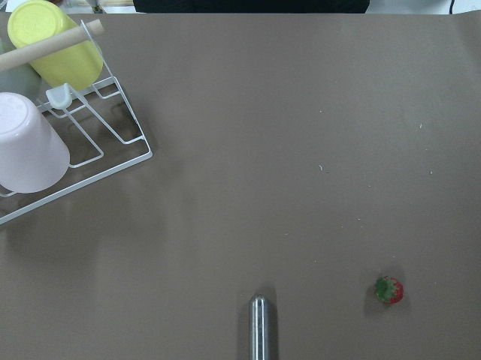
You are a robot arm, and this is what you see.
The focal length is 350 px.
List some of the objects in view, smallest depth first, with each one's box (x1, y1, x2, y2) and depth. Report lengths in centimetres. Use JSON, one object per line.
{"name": "white cup", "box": [0, 92, 70, 193], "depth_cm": 33.3}
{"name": "yellow cup", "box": [8, 0, 103, 90], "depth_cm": 38.7}
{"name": "red strawberry", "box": [375, 276, 404, 304], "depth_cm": 40.9}
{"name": "white dish rack", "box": [0, 22, 153, 224], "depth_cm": 48.1}

